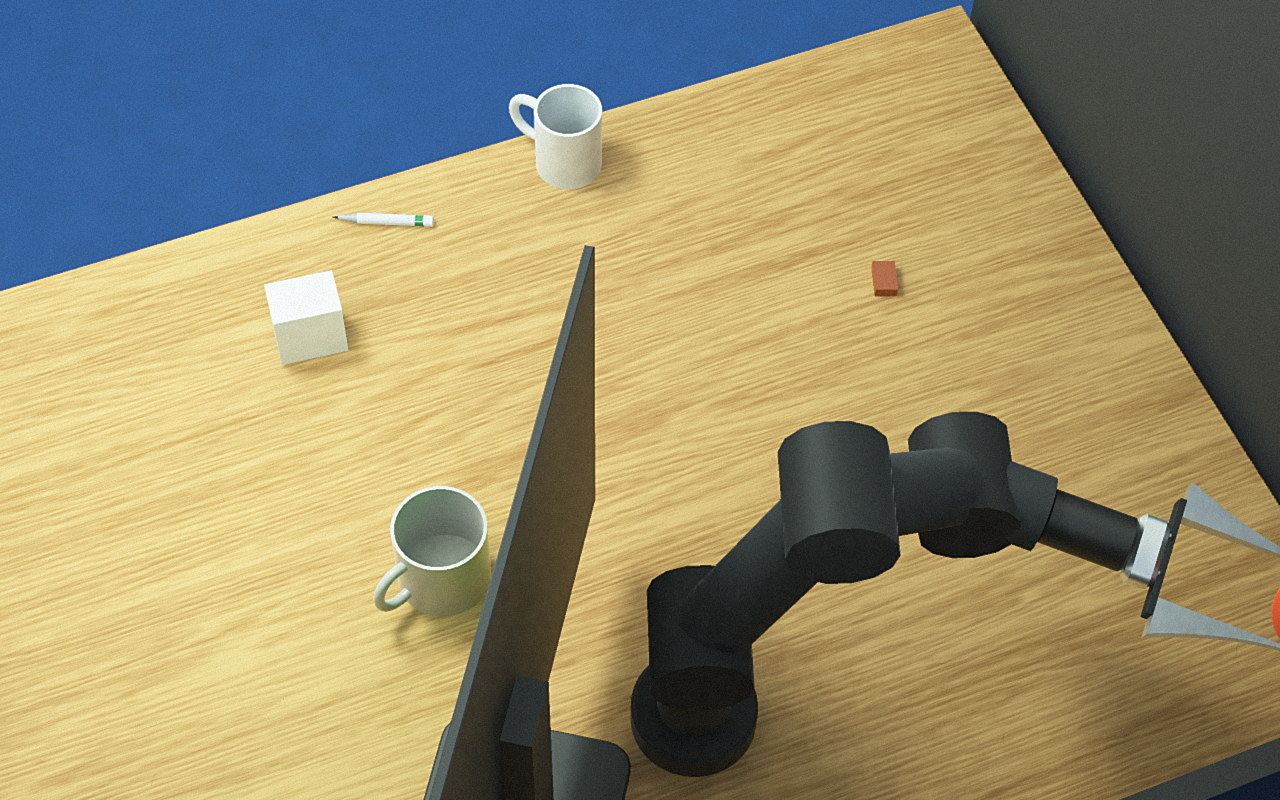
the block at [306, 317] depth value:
7.1 feet
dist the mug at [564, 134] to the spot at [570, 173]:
0.2 feet
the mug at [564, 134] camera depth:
7.5 feet
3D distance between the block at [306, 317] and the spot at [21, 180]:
4.7 feet
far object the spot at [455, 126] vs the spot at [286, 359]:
The spot at [455, 126]
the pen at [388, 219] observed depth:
7.6 feet
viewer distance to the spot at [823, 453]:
5.5 feet
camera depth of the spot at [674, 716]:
6.4 feet
